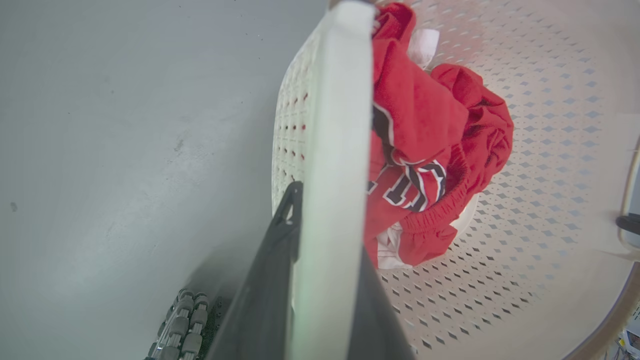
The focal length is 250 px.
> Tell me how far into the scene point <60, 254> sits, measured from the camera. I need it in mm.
I'd estimate 337 mm.
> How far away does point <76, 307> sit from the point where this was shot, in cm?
I'd estimate 34.9 cm.
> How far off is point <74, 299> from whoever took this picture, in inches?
That's 13.7 in.
